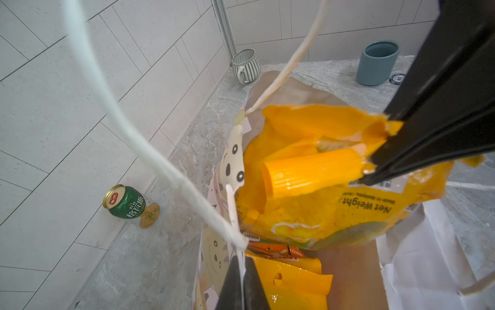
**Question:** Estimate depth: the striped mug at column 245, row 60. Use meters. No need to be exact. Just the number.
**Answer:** 0.65

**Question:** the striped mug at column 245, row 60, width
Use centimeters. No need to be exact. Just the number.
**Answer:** 9

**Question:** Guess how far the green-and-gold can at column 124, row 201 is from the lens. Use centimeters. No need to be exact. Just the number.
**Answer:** 36

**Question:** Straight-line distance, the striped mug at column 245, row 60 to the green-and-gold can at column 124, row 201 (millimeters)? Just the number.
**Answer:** 588

